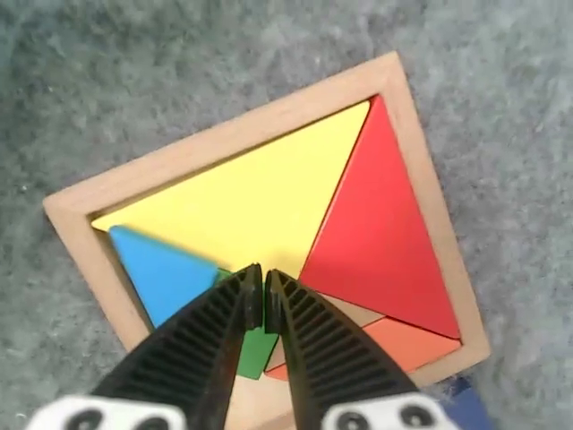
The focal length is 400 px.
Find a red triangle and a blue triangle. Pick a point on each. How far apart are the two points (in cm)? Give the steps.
Red triangle: at (371, 259), depth: about 14.3 cm
Blue triangle: at (170, 277), depth: about 12.8 cm
Offset in the image plane: about 6.6 cm
Depth offset = 14.3 - 12.8 = 1.5 cm
Distance = sqrt(offset in the image plane^2 + depth offset^2) = sqrt(6.6^2 + 1.5^2) = 6.8 cm
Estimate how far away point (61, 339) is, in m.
0.143
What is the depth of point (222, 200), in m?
0.132
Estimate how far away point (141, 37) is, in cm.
12.7
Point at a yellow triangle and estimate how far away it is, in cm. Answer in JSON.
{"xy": [255, 208], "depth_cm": 13.4}
